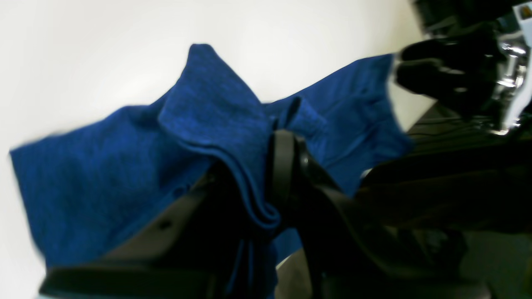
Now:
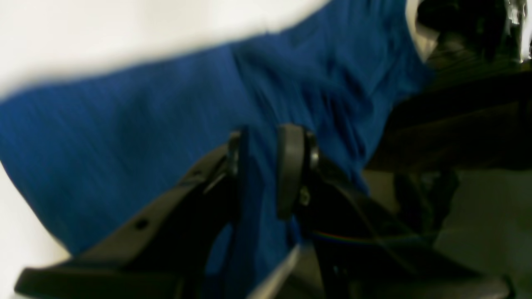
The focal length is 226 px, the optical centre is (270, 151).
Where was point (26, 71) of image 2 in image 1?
[74, 119]
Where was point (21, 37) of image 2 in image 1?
[74, 96]
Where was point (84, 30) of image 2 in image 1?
[118, 92]
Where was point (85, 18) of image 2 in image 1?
[120, 84]
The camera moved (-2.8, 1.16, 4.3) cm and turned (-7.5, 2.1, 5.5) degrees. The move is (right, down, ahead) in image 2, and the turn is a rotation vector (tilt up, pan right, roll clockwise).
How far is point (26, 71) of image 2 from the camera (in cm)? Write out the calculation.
Match in image 1: (74, 119)
Lens distortion: too large to triangulate
Depth by eye: about 11.8 cm
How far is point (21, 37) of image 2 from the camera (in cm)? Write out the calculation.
Match in image 1: (74, 96)
Lens distortion: too large to triangulate
Depth by eye: about 11.7 cm
